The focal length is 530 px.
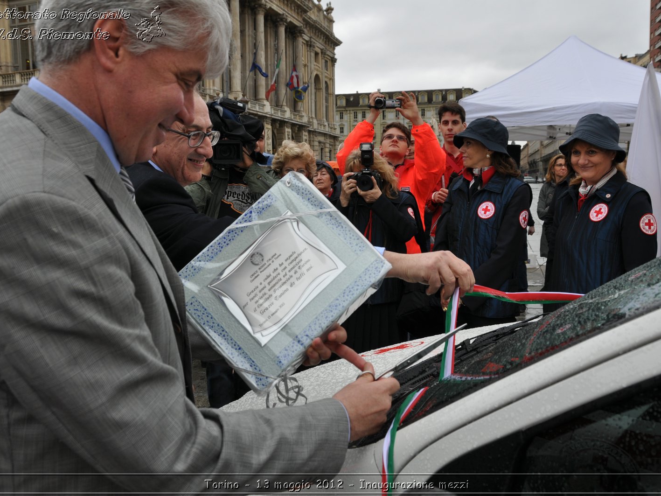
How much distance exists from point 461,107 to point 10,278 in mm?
5651

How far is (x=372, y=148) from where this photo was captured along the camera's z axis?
405 centimetres

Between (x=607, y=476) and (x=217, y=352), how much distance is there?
1010 mm

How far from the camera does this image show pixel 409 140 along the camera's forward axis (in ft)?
17.3

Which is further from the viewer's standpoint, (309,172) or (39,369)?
(309,172)

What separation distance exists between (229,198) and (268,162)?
116 centimetres

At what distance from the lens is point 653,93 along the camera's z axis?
13.5ft

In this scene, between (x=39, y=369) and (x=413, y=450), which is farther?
(x=413, y=450)

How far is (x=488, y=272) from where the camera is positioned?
3477mm

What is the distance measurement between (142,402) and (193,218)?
1.06m

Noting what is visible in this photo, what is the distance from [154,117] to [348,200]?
9.30 feet

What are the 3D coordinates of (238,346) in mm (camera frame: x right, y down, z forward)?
(-240, 257, 1389)

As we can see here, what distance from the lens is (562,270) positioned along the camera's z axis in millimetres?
3439

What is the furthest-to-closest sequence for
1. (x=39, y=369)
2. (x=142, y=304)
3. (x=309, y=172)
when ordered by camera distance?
(x=309, y=172), (x=142, y=304), (x=39, y=369)

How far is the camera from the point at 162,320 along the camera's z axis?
1129 mm

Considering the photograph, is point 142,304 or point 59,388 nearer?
point 59,388

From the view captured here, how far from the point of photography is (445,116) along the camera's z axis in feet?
18.9

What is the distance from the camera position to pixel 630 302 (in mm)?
1087

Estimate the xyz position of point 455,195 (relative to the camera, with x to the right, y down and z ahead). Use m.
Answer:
(0.94, -0.40, 4.00)

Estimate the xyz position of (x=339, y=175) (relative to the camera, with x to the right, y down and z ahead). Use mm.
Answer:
(123, -985, 7241)

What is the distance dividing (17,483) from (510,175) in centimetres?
345

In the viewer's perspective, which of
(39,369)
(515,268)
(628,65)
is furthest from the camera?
(628,65)

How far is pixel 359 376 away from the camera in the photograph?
1368mm
